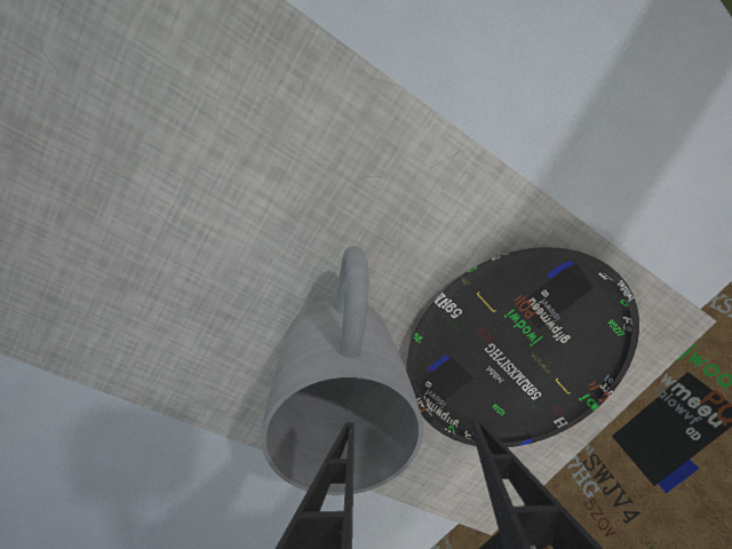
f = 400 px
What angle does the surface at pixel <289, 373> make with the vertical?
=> about 2 degrees
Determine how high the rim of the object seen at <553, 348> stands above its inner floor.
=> about 9 millimetres
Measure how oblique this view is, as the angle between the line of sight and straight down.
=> about 24 degrees
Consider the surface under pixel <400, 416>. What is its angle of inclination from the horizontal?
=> about 88 degrees
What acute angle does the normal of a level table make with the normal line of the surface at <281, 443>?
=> about 89 degrees
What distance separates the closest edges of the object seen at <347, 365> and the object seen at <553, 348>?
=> about 10 millimetres
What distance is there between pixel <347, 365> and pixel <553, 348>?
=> about 165 millimetres
